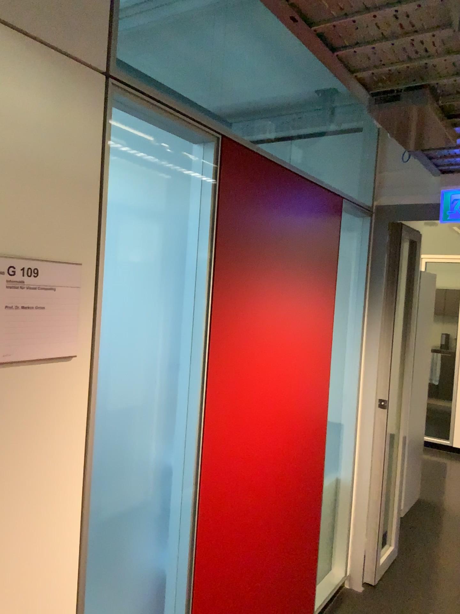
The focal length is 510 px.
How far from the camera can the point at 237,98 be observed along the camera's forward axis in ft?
11.2

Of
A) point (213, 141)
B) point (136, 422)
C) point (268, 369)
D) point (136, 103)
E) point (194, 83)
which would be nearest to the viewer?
point (136, 103)

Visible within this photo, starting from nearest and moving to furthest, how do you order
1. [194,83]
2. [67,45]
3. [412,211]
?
[67,45], [412,211], [194,83]

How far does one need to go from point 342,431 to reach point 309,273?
114cm

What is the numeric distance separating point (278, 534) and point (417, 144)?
163cm

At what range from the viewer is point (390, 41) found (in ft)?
4.28

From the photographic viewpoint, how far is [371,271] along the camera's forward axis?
2.87 metres

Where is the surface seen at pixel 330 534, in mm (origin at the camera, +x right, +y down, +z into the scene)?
(547, 1263, 2758)

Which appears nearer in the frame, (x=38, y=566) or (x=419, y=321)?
(x=38, y=566)

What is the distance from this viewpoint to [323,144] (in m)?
3.00

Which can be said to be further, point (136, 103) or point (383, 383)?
point (383, 383)

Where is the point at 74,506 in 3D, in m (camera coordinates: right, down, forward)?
(-0.36, 0.48, 1.19)

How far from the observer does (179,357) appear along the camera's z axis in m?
1.61

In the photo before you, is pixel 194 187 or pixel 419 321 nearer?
pixel 194 187

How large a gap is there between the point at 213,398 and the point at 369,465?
1638 mm

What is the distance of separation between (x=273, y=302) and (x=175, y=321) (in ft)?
1.57

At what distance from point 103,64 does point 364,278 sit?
204 cm

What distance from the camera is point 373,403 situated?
9.59 feet

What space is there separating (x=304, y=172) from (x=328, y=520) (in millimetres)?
1958

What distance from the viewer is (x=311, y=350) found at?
2.30 meters

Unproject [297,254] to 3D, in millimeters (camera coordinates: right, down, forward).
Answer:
(279, -189, 2098)

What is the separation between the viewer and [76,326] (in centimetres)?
116

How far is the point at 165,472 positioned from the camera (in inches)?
64.4
